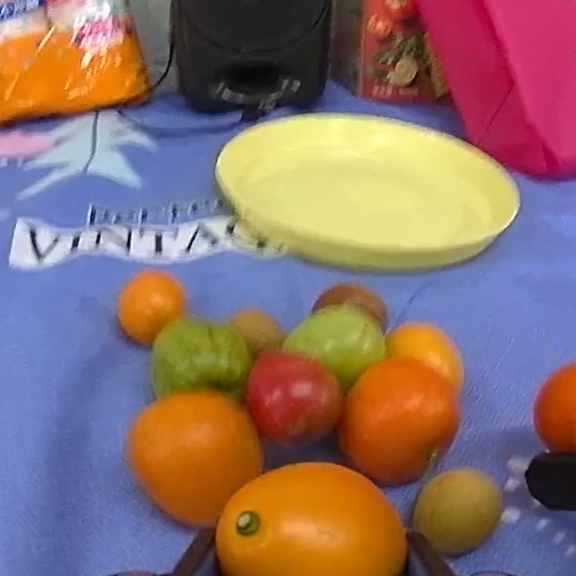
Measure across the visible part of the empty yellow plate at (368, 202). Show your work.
True span ≈ 18.3 cm
Edges: (215, 179), (520, 205)
Span in pixels = sqrt((520 - 215)^2 + (205 - 179)^2) = 306 px
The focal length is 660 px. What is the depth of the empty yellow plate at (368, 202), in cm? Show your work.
Depth = focal length * true span / span in pixels = 660 * 18.3 / 306 = 39.5 cm
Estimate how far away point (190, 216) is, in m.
0.370
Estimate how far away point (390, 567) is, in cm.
12.9
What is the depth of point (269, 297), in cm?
31.2
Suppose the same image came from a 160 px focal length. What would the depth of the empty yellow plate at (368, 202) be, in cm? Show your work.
Depth = focal length * true span / span in pixels = 160 * 18.3 / 306 = 9.6 cm
